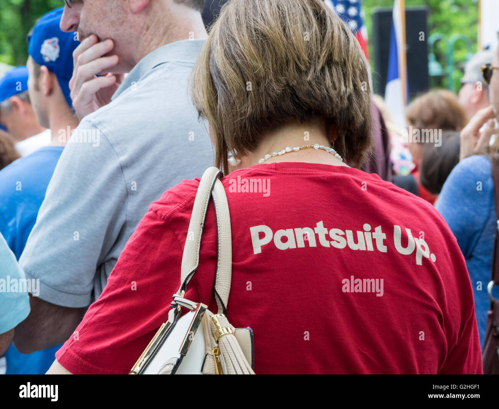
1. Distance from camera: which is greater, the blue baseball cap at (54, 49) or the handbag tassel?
the blue baseball cap
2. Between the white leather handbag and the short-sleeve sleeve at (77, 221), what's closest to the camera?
the white leather handbag
